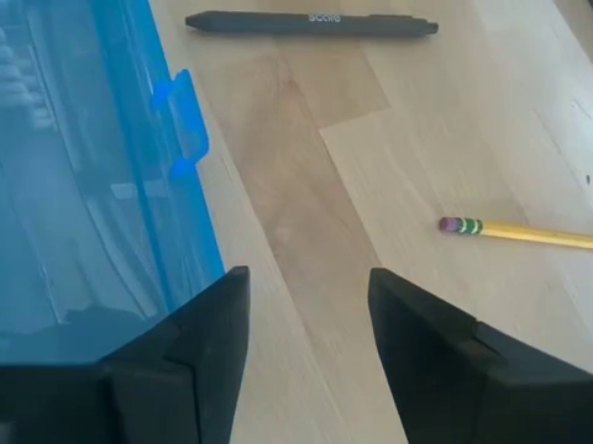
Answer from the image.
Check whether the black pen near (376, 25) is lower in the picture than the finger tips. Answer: no
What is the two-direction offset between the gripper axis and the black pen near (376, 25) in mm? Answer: 48 mm to the right, 81 mm up
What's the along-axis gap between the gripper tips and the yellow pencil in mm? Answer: 94 mm
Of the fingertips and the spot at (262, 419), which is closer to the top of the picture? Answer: the fingertips
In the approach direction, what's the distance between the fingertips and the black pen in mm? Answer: 157 mm
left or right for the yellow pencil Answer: right
